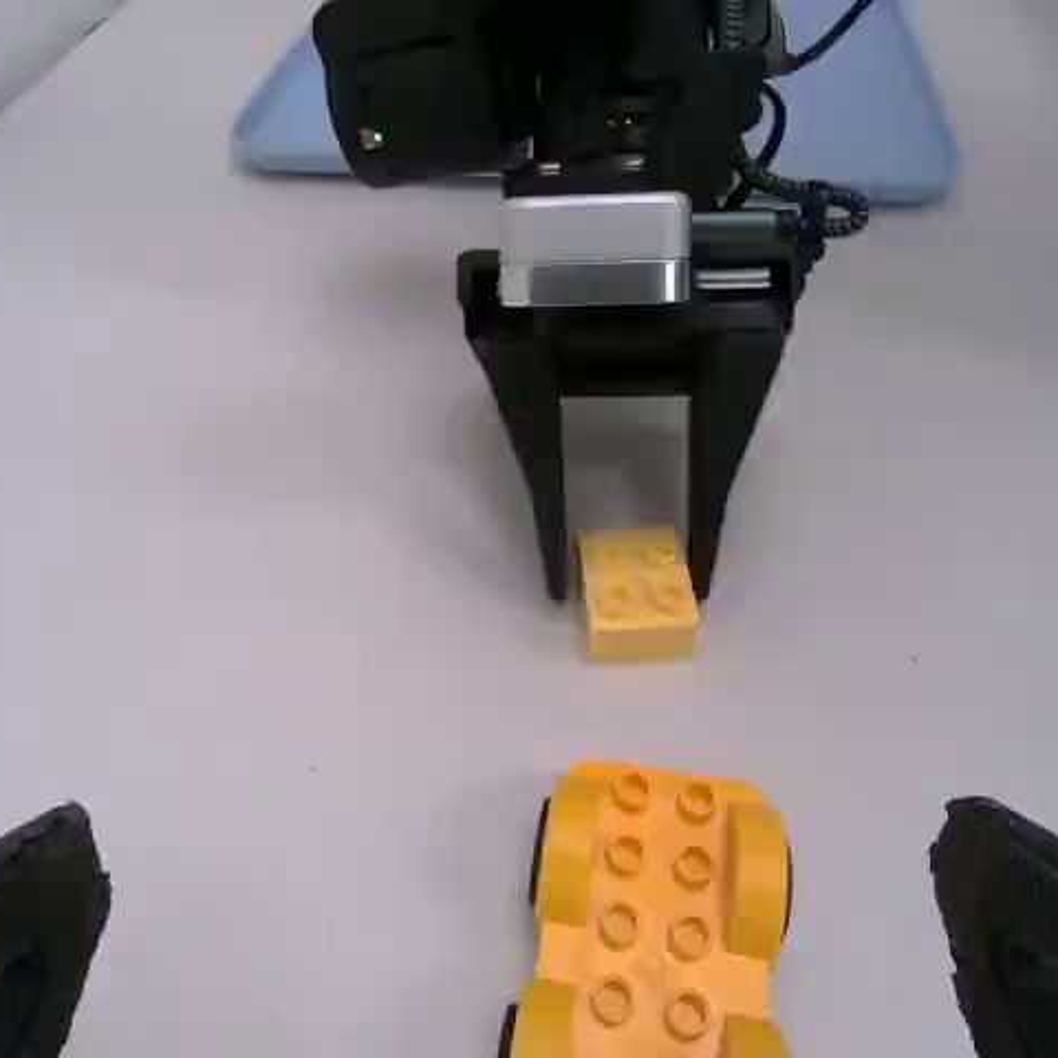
**For the paler yellow block at [642, 607], is its width over 1 cm?**
yes

**Range to the paler yellow block at [642, 607] (cm)? Number only.**
25.6

